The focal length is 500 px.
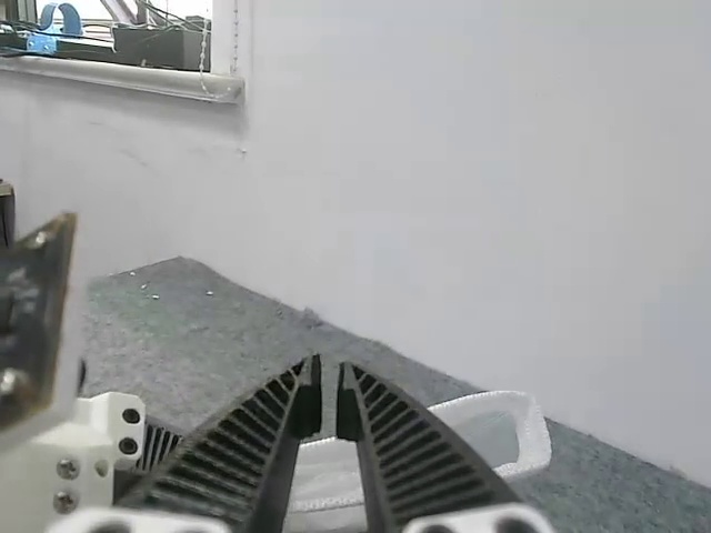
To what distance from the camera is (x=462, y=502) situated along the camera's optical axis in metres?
0.083

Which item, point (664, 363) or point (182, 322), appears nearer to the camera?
point (664, 363)

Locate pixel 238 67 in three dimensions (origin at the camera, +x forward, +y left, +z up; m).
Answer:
(0.657, 0.166, 0.261)

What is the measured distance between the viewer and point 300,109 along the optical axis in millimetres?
620

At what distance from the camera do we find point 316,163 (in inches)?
24.88

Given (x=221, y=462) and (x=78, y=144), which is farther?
(x=78, y=144)

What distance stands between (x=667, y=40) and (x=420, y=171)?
0.249m

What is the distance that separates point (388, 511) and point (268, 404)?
0.041 m

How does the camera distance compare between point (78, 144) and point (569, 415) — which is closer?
point (569, 415)

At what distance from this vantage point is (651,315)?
1.506 ft

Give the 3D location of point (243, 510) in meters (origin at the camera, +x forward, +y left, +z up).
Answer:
(0.080, 0.019, -0.039)

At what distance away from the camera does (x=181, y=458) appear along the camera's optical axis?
0.089 metres

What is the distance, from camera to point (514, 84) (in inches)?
18.88

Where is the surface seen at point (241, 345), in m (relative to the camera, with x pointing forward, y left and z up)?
(0.592, 0.147, -0.093)

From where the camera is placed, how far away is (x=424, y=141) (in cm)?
54.2

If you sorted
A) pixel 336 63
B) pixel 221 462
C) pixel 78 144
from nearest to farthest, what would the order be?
pixel 221 462 < pixel 336 63 < pixel 78 144

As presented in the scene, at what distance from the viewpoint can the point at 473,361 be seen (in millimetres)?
588

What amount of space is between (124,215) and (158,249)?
0.099 m

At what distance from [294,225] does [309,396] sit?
0.576 m

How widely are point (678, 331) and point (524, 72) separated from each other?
0.899 ft

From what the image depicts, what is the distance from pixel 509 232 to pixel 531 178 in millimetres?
60

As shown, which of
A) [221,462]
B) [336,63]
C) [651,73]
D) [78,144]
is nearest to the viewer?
[221,462]

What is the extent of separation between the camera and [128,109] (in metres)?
0.816
